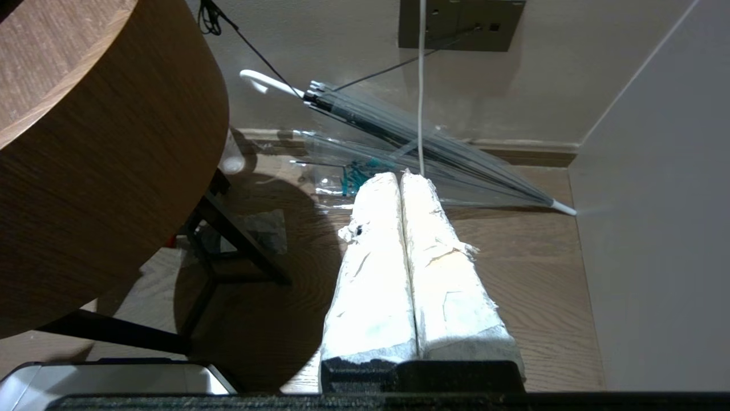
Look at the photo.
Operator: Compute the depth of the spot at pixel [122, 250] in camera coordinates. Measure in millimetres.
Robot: approximately 292 mm
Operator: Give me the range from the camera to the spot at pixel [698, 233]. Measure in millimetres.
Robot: approximately 465 mm
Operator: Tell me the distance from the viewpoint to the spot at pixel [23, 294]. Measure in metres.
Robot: approximately 0.257 m
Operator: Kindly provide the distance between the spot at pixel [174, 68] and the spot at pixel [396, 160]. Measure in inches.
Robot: approximately 18.3 in
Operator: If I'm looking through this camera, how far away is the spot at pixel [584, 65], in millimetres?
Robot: approximately 598 mm
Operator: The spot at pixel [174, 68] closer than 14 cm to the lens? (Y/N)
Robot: N
